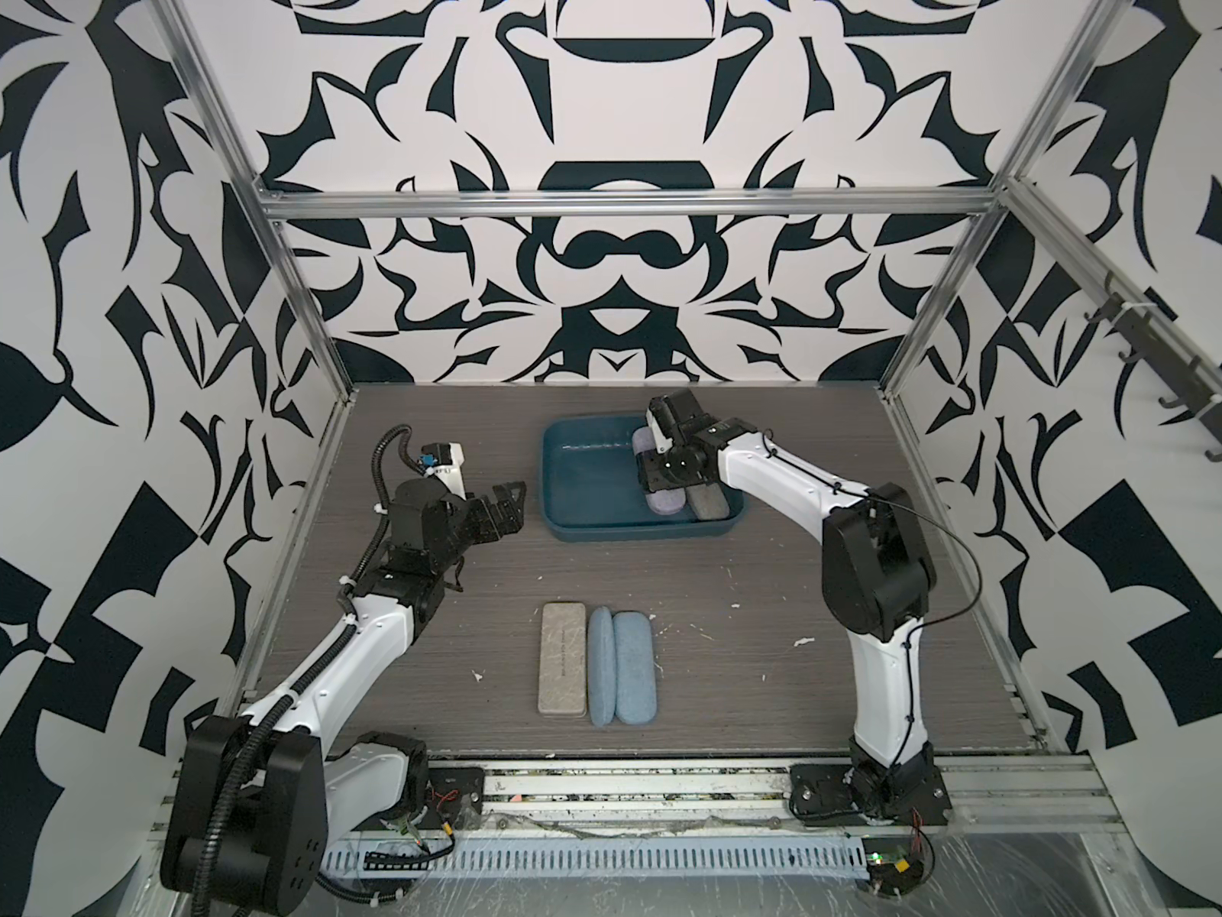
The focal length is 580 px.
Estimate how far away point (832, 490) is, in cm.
59.2
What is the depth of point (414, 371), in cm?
124.6
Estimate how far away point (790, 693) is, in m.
0.848
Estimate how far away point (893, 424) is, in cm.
120.9
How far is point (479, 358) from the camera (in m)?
1.222
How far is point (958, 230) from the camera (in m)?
1.006
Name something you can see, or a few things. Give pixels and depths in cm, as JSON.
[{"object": "purple glasses case", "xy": [663, 502], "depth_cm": 95.0}, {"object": "grey glasses case", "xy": [708, 501], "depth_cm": 101.4}, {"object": "beige flat glasses case", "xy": [562, 659], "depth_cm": 83.9}, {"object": "aluminium cage frame", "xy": [729, 196], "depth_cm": 97.3}, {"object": "teal plastic storage box", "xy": [592, 489], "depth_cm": 104.2}]
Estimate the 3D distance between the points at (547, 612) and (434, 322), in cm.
61.2
